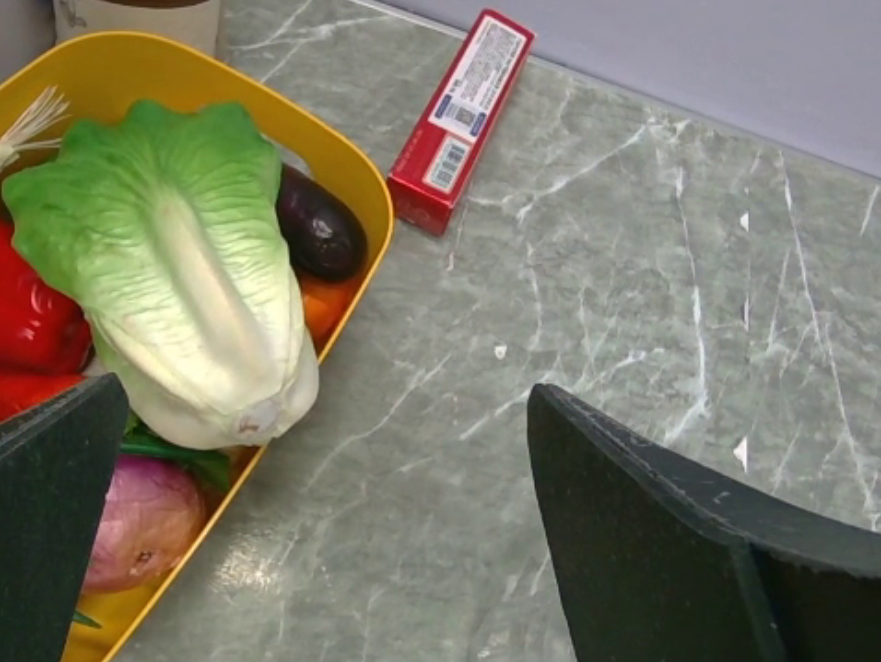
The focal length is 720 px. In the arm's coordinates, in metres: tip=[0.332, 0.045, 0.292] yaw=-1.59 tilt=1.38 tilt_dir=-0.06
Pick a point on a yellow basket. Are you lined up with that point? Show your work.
Yellow basket: pixel (102, 70)
Where the gripper would land if lowered straight down: (240, 582)
Error right in the image ≈ -0.103 m
Error up in the image ≈ 0.246 m
Image right, in the arm's axes = (cos(yaw), sin(yaw)) = (cos(-1.59), sin(-1.59)) = (-0.019, -1.000)
Image up, in the arm's axes = (-sin(yaw), cos(yaw)) = (1.000, -0.019)
Move = error right × image right + error up × image up = -0.103 × (-0.019, -1.000) + 0.246 × (1.000, -0.019) = (0.248, 0.098) m
Goal = tip + move = (0.332, 0.045) + (0.248, 0.098) = (0.580, 0.143) m
Distance to move = √(0.248² + 0.098²) = 0.267 m
Lined up (within 0.02 m)? 0.267 ≥ 0.02, so no
